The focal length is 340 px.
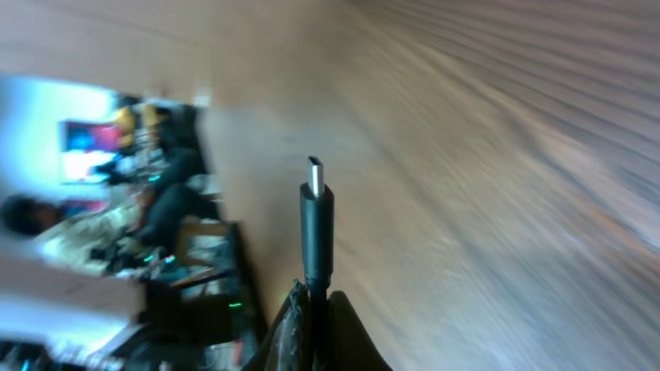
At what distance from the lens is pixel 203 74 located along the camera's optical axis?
739mm

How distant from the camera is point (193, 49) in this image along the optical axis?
707mm

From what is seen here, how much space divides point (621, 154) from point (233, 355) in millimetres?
416

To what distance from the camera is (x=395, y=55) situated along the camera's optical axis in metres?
0.252

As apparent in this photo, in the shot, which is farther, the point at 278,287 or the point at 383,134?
the point at 278,287

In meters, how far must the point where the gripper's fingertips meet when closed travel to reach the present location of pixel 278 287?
0.323

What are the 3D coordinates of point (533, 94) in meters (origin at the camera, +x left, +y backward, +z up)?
(-0.104, -0.168, 0.045)

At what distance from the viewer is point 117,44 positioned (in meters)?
0.658

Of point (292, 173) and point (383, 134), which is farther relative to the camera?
point (292, 173)

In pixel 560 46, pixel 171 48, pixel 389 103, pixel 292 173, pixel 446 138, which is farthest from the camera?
pixel 171 48

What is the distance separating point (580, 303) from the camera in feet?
0.482

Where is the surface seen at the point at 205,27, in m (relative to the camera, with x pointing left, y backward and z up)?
(0.252, -0.692, 0.326)

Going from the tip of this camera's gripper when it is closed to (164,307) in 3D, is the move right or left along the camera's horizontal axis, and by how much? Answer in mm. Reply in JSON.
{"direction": "left", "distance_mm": 176}

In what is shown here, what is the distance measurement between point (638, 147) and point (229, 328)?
40.9 cm

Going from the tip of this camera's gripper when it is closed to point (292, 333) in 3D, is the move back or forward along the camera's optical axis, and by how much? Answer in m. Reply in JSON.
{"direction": "back", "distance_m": 0.027}

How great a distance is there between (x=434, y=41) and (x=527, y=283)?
0.157 metres

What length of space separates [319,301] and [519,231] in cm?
13.3

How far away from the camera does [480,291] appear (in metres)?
0.187

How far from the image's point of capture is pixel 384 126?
0.259 m

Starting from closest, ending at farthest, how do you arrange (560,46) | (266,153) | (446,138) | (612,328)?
1. (612,328)
2. (560,46)
3. (446,138)
4. (266,153)

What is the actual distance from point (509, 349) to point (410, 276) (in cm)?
7.2

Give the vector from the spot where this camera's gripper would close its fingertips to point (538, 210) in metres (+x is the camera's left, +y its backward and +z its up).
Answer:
(-0.104, -0.068, 0.022)

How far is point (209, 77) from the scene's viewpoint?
2.452 feet

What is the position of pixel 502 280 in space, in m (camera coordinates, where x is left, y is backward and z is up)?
(-0.093, -0.176, -0.051)

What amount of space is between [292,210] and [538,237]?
0.852ft

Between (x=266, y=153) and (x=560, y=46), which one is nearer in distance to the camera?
(x=560, y=46)

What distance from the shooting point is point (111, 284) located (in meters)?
0.334
